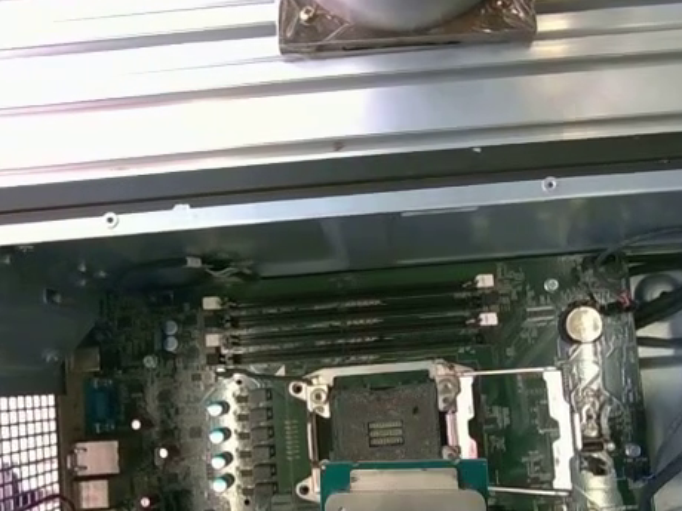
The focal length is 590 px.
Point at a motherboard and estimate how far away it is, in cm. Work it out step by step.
Position in the image: (227, 384)
Opposite edges: (74, 459), (644, 431)
Apparent span = √((644 - 74)² + (459 - 431)²) = 571 px
Real span ≈ 30.1 cm
Distance from the camera = focal length · real span / apparent span = 590 · 30.1 / 571 = 31.1 cm
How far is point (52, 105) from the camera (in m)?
0.36
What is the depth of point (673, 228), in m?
0.28
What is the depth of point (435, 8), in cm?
34.0
